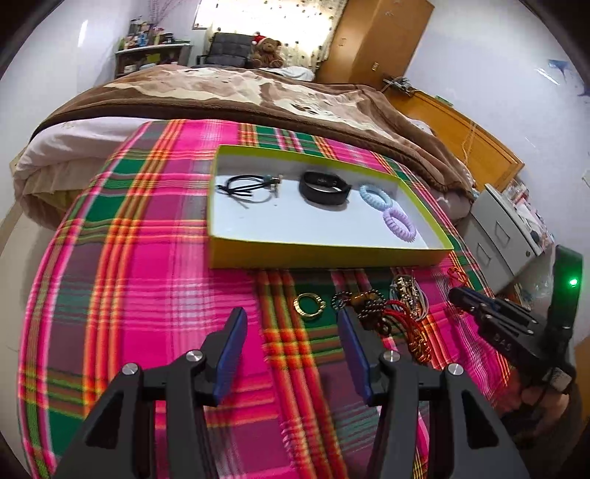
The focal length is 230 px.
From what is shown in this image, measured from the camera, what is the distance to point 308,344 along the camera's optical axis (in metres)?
0.15

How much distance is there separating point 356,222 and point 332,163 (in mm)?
91

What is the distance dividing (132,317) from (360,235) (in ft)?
0.74

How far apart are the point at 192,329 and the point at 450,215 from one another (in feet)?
3.22

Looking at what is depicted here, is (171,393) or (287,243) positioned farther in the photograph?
(287,243)

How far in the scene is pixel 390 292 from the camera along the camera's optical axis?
0.654ft

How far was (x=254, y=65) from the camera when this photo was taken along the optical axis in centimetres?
168.9

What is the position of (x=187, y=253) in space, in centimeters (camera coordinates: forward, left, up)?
(16.6, 8.2, 0.0)

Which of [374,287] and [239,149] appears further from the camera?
[239,149]

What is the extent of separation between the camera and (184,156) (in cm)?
25.1

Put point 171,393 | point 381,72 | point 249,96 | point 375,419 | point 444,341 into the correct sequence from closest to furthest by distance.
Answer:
point 171,393, point 375,419, point 444,341, point 249,96, point 381,72

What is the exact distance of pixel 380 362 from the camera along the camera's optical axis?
7.4cm

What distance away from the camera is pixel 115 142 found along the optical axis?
0.34 m

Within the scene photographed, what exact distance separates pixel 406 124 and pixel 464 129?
517 millimetres

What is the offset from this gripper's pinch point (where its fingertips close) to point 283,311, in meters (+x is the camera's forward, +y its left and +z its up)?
(0.029, 0.006, -0.007)

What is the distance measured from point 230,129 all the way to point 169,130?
0.10 meters

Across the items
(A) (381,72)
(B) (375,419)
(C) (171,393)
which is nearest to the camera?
(C) (171,393)

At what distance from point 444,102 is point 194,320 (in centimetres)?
197.8

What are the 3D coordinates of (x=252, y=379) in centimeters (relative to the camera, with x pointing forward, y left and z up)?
(12.3, 2.4, -7.7)

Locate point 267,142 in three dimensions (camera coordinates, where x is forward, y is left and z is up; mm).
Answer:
(333, 39, 179)

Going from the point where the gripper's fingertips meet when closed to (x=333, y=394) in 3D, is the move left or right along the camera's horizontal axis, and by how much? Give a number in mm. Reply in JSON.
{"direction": "right", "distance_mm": 29}

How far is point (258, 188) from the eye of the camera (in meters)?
0.22

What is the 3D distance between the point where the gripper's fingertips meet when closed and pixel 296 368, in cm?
4.1

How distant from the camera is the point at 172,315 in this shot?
0.433ft

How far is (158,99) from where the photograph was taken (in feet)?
1.28

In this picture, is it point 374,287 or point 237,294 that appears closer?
point 237,294

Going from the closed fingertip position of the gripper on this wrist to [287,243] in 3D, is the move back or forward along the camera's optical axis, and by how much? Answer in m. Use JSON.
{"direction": "forward", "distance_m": 0.025}
